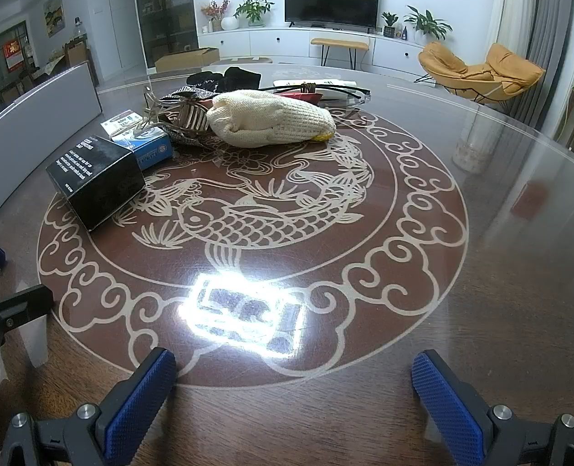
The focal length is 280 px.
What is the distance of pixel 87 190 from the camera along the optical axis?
14.9 centimetres

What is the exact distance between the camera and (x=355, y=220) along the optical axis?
164 mm

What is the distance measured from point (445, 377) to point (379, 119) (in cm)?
26.8

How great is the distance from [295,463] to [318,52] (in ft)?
9.470

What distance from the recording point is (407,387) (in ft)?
0.318

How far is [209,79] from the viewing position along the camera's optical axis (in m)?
0.273

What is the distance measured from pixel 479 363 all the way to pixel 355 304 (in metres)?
0.071

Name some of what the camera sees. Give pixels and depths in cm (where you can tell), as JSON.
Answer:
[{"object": "long white cabinet", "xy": [288, 44], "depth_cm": 231.8}, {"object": "black television", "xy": [332, 2]}]

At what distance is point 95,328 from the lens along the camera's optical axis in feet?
0.381

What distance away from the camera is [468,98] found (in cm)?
135.6

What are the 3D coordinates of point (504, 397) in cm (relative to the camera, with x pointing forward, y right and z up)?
(8.6, 10.4, -7.4)

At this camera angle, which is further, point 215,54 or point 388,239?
point 215,54

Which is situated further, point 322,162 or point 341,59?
point 341,59

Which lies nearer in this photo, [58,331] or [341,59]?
[58,331]

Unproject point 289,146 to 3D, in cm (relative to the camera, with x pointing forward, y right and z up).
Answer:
(22.6, 0.2, 7.2)

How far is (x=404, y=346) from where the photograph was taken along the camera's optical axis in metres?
0.110

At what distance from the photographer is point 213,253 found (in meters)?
0.149

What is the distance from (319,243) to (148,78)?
58.8 centimetres
